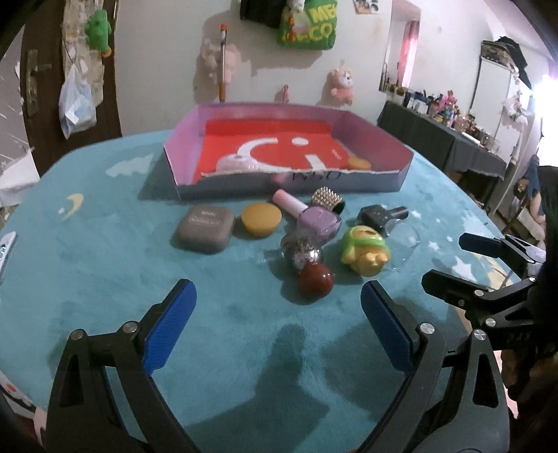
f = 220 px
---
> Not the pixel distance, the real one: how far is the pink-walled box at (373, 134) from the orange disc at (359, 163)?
Approximately 8.9 cm.
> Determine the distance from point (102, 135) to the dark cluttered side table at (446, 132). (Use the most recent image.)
Straight line: 189.2 cm.
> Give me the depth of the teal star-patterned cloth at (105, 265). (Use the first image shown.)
Somewhere near 15.2 cm.
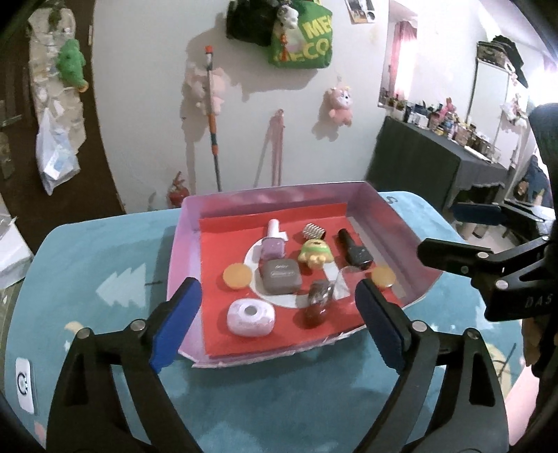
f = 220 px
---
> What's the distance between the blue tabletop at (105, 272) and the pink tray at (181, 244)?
That's roughly 16.2 cm.
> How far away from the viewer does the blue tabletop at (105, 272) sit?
It's about 25.7 cm away.
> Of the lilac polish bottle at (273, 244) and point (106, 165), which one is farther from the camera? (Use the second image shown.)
The farther one is point (106, 165).
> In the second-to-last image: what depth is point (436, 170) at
Looks like 40.5 cm.
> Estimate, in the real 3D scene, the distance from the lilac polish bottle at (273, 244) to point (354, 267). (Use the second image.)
Somewhere around 11.6 cm.
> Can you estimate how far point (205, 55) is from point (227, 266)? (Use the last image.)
I get 107.4 cm.
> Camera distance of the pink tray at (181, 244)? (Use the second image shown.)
I'd estimate 25.7 cm.
